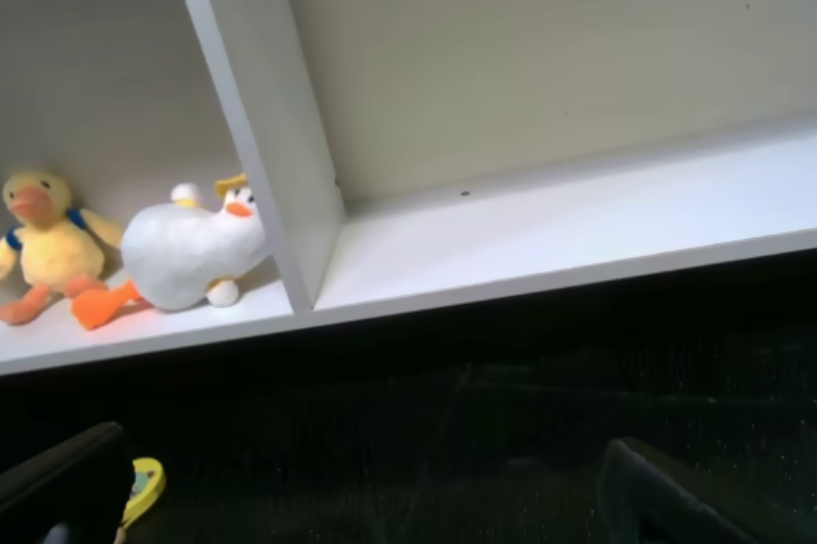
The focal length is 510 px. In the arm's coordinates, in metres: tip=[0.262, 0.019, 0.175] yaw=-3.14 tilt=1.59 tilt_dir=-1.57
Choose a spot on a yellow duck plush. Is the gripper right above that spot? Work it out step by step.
Yellow duck plush: at (43, 239)
Going straight down, the gripper lands: below the picture
Gap right in the picture ≈ -0.302 m
Gap up in the picture ≈ 0.318 m
Picture right, in the arm's axes = (cos(yaw), sin(yaw)) = (cos(-3.14), sin(-3.14)) = (-1.000, -0.002)
Picture up, in the arm's axes = (-sin(yaw), cos(yaw)) = (0.002, -1.000)
Move = gap right × picture right + gap up × picture up = -0.302 × (-1.000, -0.002) + 0.318 × (0.002, -1.000) = (0.303, -0.317) m
Goal = tip + move = (0.262, 0.019) + (0.303, -0.317) = (0.565, -0.298) m
Length of the move = √(0.303² + (-0.317)²) = 0.439 m
Lined up (within 0.02 m)? 0.439 ≥ 0.02, so no
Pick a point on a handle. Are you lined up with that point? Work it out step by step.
Handle: at (145, 492)
Going straight down, the gripper lands: below the picture
Gap right in the picture ≈ -0.193 m
Gap up in the picture ≈ 0.147 m
Picture right, in the arm's axes = (cos(yaw), sin(yaw)) = (cos(-3.14), sin(-3.14)) = (-1.000, -0.002)
Picture up, in the arm's axes = (-sin(yaw), cos(yaw)) = (0.002, -1.000)
Move = gap right × picture right + gap up × picture up = -0.193 × (-1.000, -0.002) + 0.147 × (0.002, -1.000) = (0.193, -0.147) m
Goal = tip + move = (0.262, 0.019) + (0.193, -0.147) = (0.455, -0.128) m
Length of the move = √(0.193² + (-0.147)²) = 0.243 m
Lined up (within 0.02 m)? 0.243 ≥ 0.02, so no
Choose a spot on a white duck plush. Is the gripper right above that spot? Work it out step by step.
White duck plush: at (190, 245)
Going straight down, the gripper lands: below the picture
Gap right in the picture ≈ -0.140 m
Gap up in the picture ≈ 0.236 m
Picture right, in the arm's axes = (cos(yaw), sin(yaw)) = (cos(-3.14), sin(-3.14)) = (-1.000, -0.002)
Picture up, in the arm's axes = (-sin(yaw), cos(yaw)) = (0.002, -1.000)
Move = gap right × picture right + gap up × picture up = -0.140 × (-1.000, -0.002) + 0.236 × (0.002, -1.000) = (0.140, -0.236) m
Goal = tip + move = (0.262, 0.019) + (0.140, -0.236) = (0.402, -0.217) m
Length of the move = √(0.140² + (-0.236)²) = 0.274 m
Lined up (within 0.02 m)? 0.274 ≥ 0.02, so no
